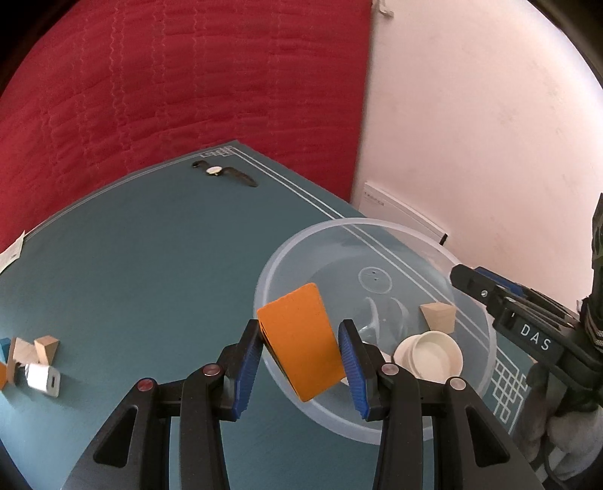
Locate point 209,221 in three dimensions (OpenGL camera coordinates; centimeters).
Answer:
(-12.5, 5.8, -29.0)

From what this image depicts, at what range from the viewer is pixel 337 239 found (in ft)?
0.807

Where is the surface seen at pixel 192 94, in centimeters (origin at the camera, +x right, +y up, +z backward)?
(-25.9, 40.1, -39.0)

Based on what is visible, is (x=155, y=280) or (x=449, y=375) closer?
(x=449, y=375)

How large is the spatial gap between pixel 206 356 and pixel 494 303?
8.35 inches

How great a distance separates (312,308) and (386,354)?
0.365ft

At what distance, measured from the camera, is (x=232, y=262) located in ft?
0.796

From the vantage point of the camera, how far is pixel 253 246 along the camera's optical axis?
0.262 meters

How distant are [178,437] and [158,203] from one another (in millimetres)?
331

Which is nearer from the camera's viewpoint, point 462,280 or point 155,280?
point 462,280

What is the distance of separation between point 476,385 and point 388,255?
0.573 feet

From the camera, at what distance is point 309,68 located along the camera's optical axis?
1.629 ft

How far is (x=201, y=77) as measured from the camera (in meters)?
0.372

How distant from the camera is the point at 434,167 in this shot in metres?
0.621

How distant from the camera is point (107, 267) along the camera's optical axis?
0.217 m

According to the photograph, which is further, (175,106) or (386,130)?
(386,130)

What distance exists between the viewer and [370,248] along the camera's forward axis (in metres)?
0.260

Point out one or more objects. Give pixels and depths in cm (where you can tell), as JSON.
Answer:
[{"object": "clear plastic bowl", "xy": [482, 377]}, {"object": "wristwatch", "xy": [222, 172], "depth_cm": 38.1}, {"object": "orange block", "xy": [302, 339], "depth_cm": 10.0}, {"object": "teal mat", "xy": [151, 264], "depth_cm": 22.9}]
